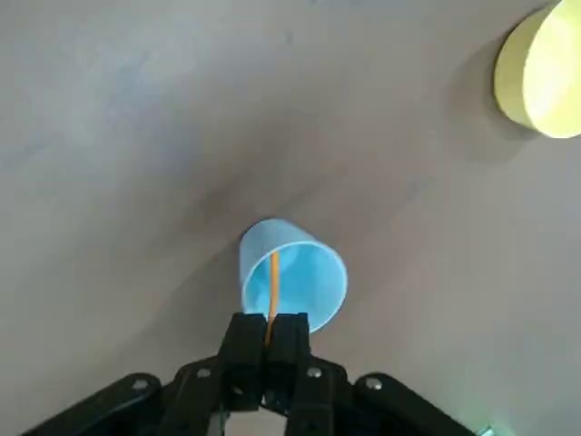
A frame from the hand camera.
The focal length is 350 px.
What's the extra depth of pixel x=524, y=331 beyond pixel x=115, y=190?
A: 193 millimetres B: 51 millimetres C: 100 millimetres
A

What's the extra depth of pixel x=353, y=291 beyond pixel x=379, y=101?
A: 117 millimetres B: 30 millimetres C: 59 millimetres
C

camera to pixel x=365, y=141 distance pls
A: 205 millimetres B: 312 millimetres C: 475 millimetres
B

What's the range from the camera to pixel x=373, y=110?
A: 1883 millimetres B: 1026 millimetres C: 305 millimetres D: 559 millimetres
C

